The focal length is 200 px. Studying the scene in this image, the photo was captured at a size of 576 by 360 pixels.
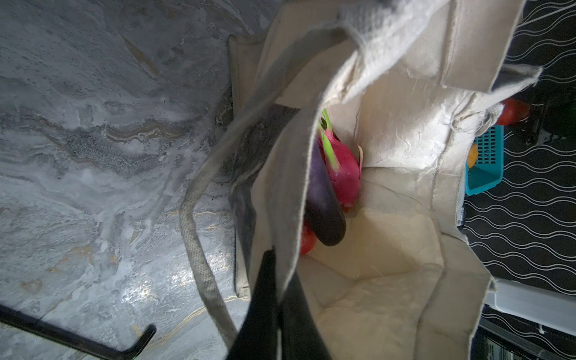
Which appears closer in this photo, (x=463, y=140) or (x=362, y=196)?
(x=463, y=140)

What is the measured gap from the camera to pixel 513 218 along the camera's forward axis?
579mm

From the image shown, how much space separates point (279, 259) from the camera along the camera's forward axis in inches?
3.14

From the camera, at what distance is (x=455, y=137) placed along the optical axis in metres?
0.231

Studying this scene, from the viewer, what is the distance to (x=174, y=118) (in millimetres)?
258

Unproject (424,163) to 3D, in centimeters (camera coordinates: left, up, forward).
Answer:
(-19.3, 0.8, 27.4)

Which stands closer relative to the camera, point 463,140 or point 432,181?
point 463,140

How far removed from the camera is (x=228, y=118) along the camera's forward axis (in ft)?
0.961

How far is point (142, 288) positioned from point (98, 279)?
0.046 meters

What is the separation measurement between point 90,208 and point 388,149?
1.222ft

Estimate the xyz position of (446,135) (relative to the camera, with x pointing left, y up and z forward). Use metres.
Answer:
(-0.189, 0.037, 0.233)

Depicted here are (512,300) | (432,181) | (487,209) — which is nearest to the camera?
(432,181)

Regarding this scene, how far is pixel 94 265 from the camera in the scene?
221mm

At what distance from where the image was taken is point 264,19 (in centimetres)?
32.0

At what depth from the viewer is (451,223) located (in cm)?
27.3

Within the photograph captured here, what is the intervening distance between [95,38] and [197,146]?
5.78 inches

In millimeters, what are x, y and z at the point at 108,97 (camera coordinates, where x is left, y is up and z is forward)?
(196, 75, 225)

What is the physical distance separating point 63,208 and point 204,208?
0.138 metres

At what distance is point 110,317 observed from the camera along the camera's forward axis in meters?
0.230

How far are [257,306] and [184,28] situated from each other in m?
0.314

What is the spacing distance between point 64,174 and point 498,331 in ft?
3.582

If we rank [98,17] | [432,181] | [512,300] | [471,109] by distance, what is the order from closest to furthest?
[471,109] < [98,17] < [432,181] < [512,300]

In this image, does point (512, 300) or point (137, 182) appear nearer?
point (137, 182)
